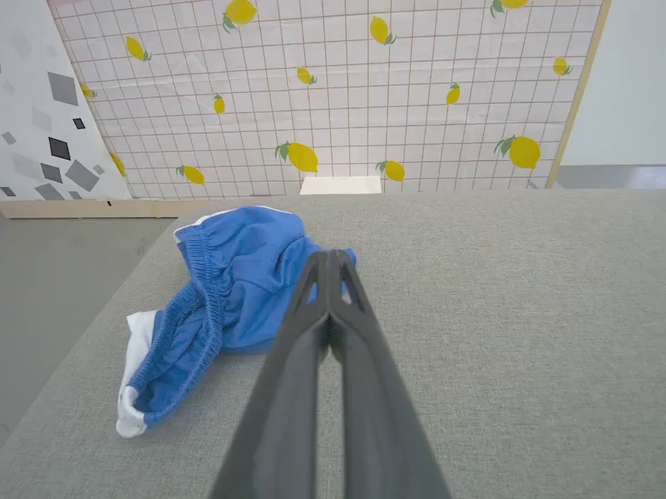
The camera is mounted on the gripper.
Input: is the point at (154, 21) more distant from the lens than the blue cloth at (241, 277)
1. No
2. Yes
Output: 2
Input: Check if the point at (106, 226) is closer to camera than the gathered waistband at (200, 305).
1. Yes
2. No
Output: 2
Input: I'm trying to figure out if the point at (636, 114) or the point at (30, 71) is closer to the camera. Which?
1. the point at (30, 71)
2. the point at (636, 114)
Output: 1
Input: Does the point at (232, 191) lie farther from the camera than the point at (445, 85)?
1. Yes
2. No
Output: 1
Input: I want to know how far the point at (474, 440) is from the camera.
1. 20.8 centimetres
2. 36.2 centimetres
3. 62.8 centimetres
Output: 1
